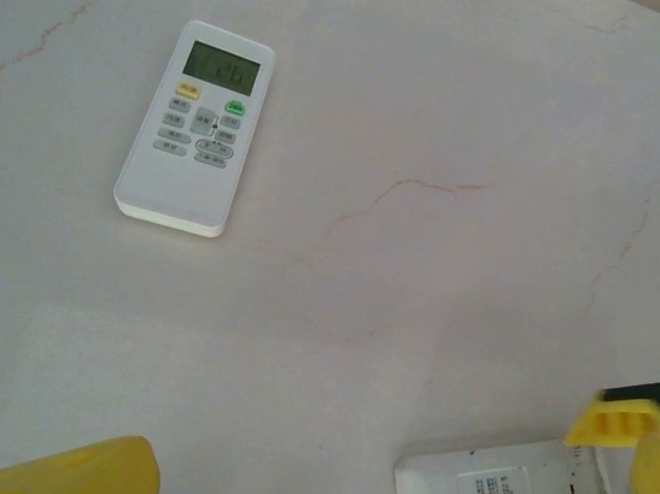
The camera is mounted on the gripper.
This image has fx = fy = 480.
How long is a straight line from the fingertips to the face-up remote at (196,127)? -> 22.1 centimeters
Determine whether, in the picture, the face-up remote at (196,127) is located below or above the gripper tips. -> above
